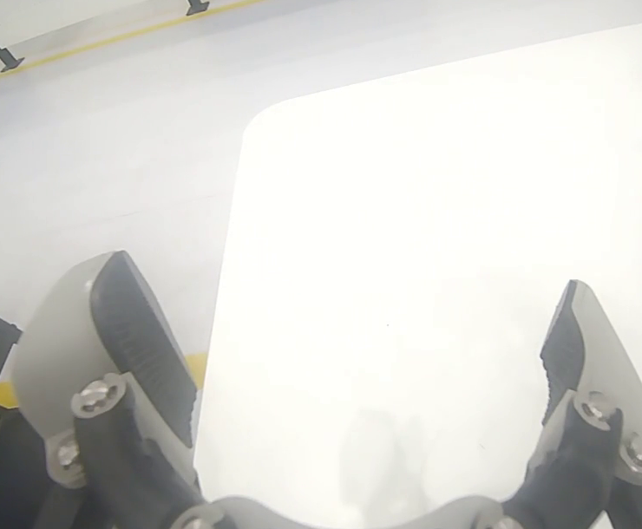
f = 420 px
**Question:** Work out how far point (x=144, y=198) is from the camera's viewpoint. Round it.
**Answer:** 1.7 m.

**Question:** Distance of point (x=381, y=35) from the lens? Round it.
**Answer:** 1.9 m.

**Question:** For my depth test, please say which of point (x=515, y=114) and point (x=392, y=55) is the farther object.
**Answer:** Point (x=392, y=55).

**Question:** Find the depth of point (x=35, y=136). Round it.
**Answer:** 2.2 m.

